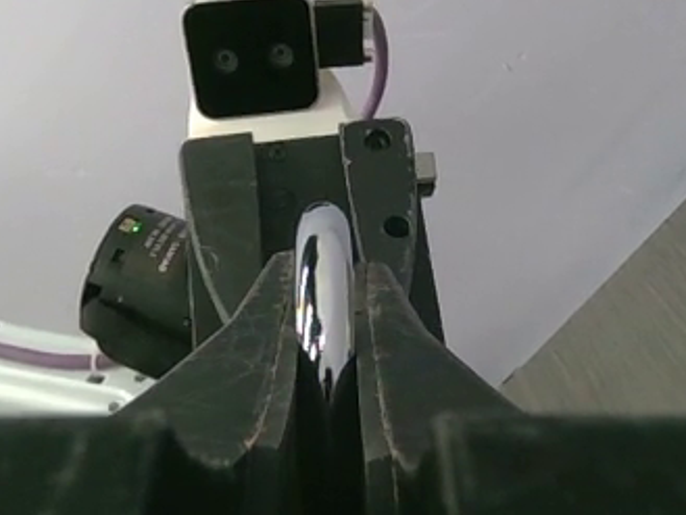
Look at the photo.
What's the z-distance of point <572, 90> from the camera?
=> I'd estimate 70 centimeters.
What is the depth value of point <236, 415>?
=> It's roughly 8 centimeters from the lens.
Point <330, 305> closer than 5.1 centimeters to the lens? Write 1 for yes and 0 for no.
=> 0
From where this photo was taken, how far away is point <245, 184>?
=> 23 centimeters.
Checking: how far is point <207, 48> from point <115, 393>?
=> The distance is about 19 centimeters.
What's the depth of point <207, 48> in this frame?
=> Somewhere near 26 centimeters.
